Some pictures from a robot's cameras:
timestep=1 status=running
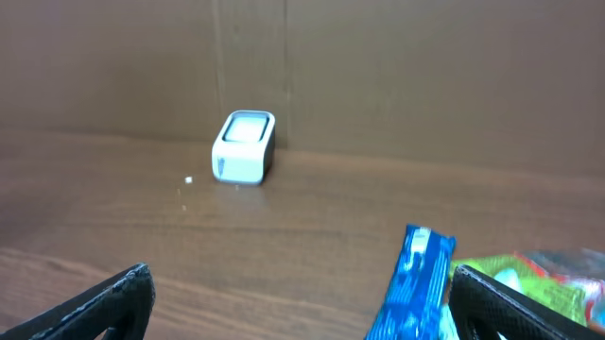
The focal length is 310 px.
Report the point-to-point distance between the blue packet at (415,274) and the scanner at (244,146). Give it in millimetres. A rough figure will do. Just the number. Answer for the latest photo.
316

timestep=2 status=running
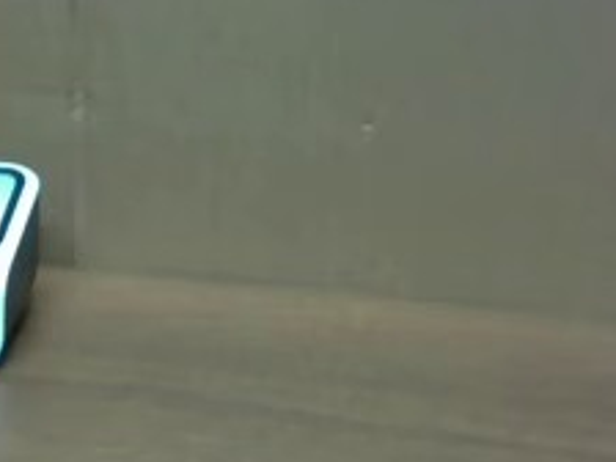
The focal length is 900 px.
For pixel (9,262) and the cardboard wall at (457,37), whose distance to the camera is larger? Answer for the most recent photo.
cardboard wall at (457,37)

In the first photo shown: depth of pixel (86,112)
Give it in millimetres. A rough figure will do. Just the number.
730

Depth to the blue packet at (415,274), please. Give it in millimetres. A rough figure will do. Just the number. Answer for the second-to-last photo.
300

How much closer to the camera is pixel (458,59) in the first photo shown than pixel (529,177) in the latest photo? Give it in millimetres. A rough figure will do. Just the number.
97

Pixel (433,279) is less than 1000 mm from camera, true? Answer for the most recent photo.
Yes

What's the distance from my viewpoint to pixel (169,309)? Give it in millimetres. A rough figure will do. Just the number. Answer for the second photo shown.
582

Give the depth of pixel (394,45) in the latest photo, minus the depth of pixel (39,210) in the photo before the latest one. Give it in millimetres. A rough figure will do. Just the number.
135

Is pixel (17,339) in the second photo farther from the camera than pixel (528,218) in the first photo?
Yes

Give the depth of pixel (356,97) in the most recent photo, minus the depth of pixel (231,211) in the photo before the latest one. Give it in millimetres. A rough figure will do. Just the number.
147

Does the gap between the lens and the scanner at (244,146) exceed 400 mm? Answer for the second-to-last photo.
Yes

